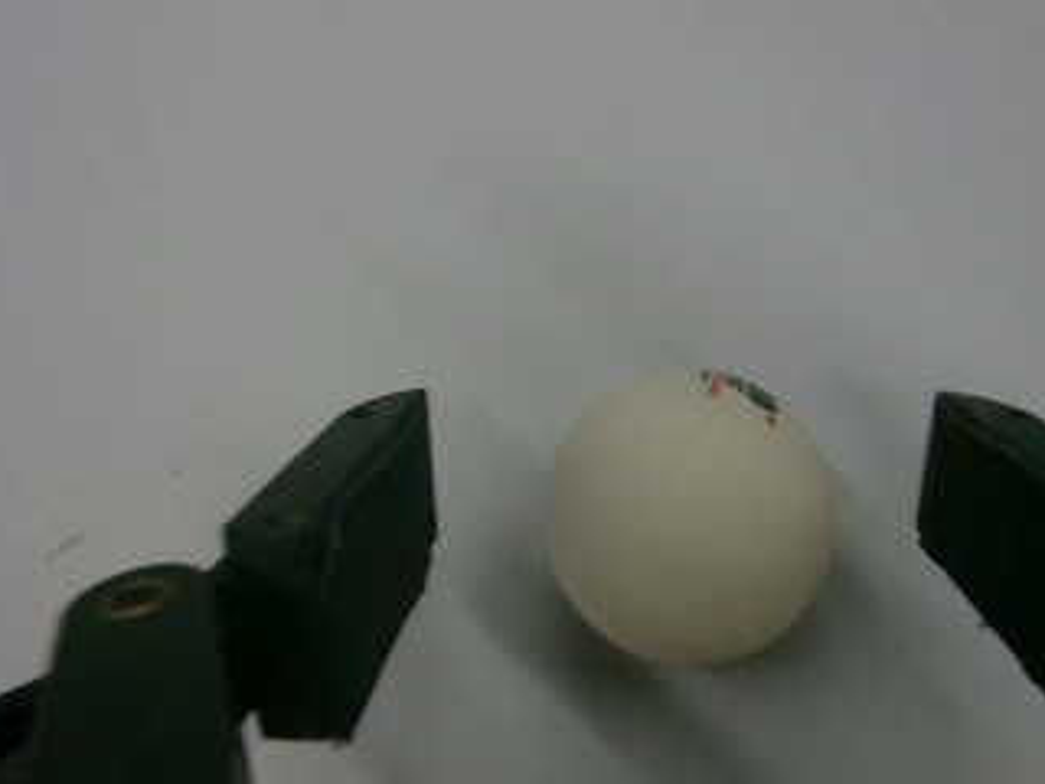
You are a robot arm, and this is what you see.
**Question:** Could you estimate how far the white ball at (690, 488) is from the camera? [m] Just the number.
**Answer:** 0.085

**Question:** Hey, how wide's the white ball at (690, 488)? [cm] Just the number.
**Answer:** 3.7

